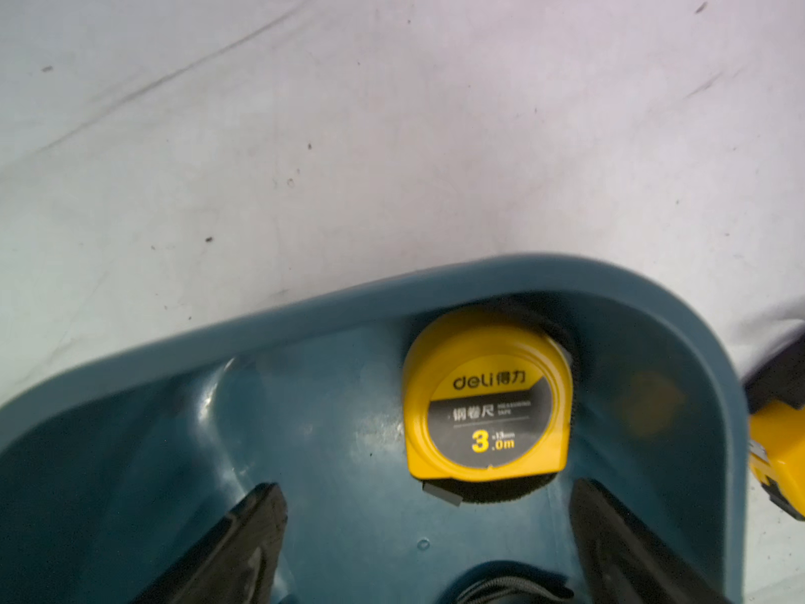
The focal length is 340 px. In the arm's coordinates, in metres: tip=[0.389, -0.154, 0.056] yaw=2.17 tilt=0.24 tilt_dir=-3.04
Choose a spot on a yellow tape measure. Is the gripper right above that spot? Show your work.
Yellow tape measure: pixel (487, 397)
Where the gripper would land: (410, 468)
Gap right in the picture ≈ 0.022 m
Gap up in the picture ≈ 0.023 m
Picture right, in the arm's axes = (cos(yaw), sin(yaw)) = (cos(2.17), sin(2.17)) = (-0.564, 0.826)
Picture up, in the arm's axes = (-sin(yaw), cos(yaw)) = (-0.826, -0.564)
Move = gap right * picture right + gap up * picture up = 0.022 * (-0.564, 0.826) + 0.023 * (-0.826, -0.564) = (-0.031, 0.005) m
New position = tip + move = (0.389, -0.154) + (-0.031, 0.005) = (0.358, -0.149) m
Distance to move = sqrt((-0.031)^2 + 0.005^2) = 0.031 m
Lined up (within 0.02 m)? 0.031 >= 0.02, so no
